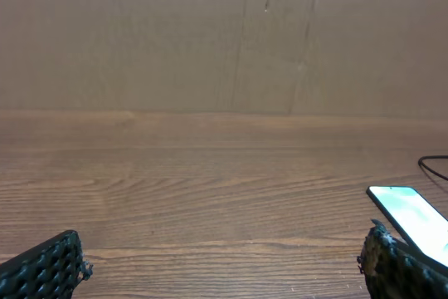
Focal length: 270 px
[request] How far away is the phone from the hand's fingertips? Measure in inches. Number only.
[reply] 14.5
